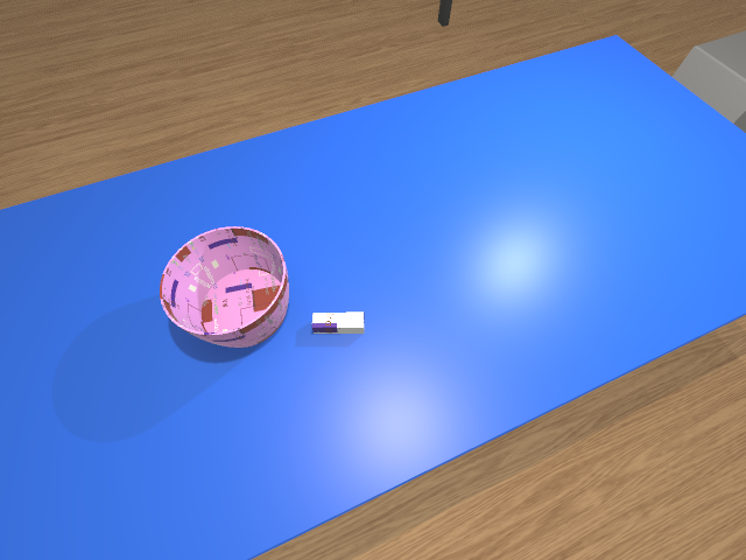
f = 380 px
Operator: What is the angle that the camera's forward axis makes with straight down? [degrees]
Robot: 29
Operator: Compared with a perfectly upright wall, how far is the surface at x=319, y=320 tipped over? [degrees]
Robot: 90
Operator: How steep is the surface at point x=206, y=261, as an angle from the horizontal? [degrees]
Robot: 80
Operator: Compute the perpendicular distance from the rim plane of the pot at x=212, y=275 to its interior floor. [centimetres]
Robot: 7.8
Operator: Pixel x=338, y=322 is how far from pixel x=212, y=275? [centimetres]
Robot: 18.5
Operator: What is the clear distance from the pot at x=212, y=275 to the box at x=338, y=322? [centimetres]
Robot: 3.3
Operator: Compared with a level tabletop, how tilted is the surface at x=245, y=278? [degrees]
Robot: 0
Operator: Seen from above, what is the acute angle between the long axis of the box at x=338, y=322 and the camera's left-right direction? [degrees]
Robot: 0
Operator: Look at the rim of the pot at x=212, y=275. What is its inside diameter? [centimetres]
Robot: 13.6
